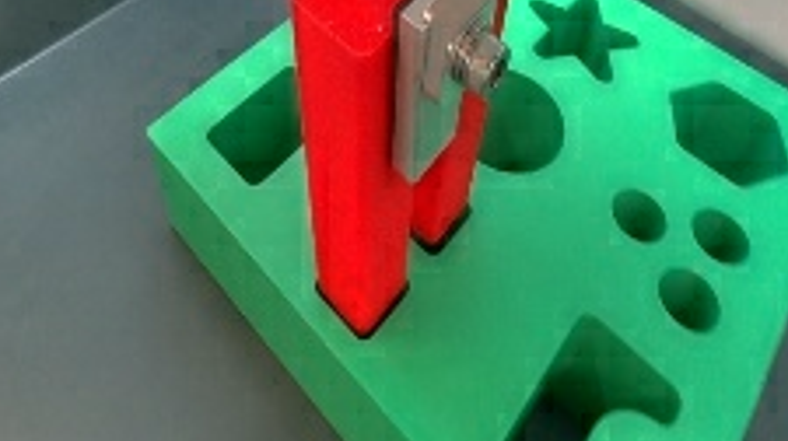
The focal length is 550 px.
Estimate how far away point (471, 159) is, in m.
0.20
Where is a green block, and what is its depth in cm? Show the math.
Pixel: (562, 400)
Edges: (344, 439), (780, 88)
Apparent size = √((780 − 344)² + (439 − 88)²) = 560 px
Actual size ≈ 24.3 cm
Depth = focal length × actual size / apparent size = 550 × 24.3 / 560 = 23.9 cm
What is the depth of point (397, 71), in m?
0.12
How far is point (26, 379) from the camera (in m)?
0.24
